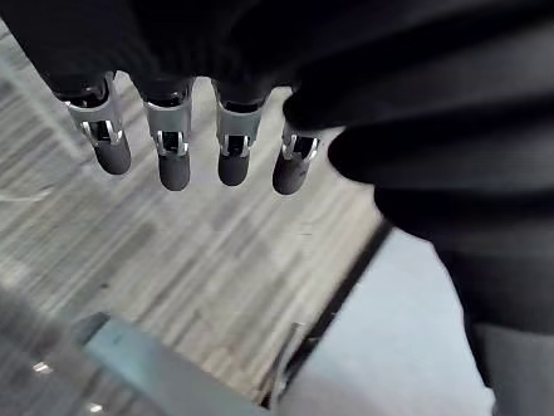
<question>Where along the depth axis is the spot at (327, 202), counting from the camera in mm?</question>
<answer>1015</answer>
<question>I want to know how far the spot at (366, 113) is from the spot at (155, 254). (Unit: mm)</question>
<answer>634</answer>
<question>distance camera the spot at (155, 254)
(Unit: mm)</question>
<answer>648</answer>
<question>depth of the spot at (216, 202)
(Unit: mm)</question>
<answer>736</answer>
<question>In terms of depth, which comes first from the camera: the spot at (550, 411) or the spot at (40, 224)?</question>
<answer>spot at (550, 411)</answer>
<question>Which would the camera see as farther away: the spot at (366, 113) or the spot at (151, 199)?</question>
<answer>spot at (151, 199)</answer>
